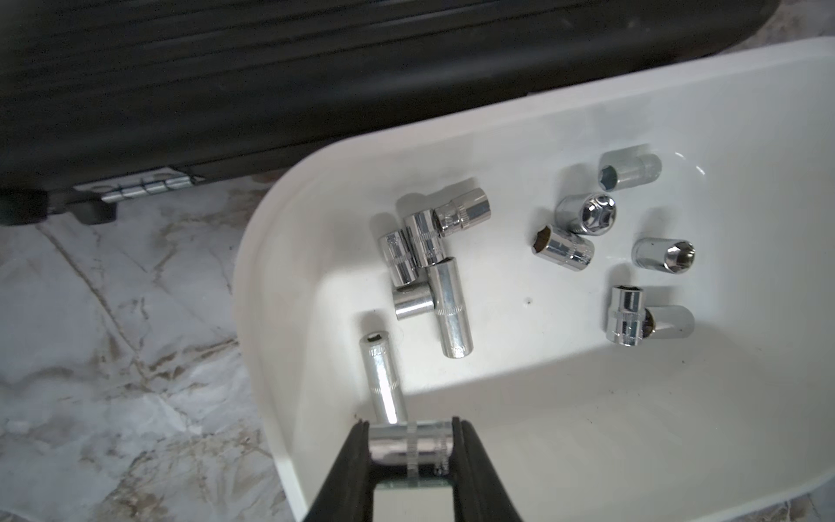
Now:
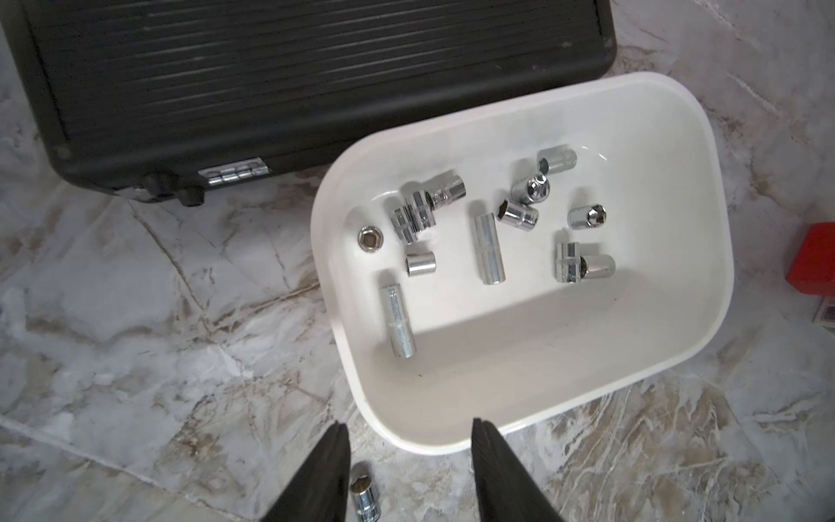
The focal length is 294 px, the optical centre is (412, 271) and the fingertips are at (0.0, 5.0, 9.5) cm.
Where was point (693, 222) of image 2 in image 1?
out of view
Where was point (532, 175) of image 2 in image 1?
[592, 192]
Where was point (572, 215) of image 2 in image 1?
[641, 249]
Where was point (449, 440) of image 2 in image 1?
out of view
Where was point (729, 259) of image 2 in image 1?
out of view
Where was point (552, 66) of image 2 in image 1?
[662, 22]
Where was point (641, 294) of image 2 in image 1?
[726, 364]
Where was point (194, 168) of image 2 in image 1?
[70, 183]
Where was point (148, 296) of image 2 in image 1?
[64, 331]
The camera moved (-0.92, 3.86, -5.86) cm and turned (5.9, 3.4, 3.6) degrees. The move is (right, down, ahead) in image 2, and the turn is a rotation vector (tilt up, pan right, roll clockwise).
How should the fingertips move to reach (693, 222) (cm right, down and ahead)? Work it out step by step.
Same point in image 1: out of view, so can't triangulate
Depth by eye ≈ 18.9 cm
Right of the camera ≈ 18.1 cm
Down from the camera ≈ -3.0 cm
From the fingertips = (right, down, depth) − fingertips = (18.1, -3.0, 18.9) − (0.0, 5.0, 9.5) = (18.1, -8.0, 9.4) cm
Between the fingers? no
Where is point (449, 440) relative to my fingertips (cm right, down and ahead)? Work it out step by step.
Same point in image 1: out of view, so can't triangulate
Depth by eye ≈ 15.9 cm
Right of the camera ≈ 2.0 cm
Down from the camera ≈ 8.6 cm
From the fingertips = (right, down, depth) − fingertips = (2.0, 8.6, 15.9) − (0.0, 5.0, 9.5) = (2.0, 3.6, 6.4) cm
Between the fingers? no
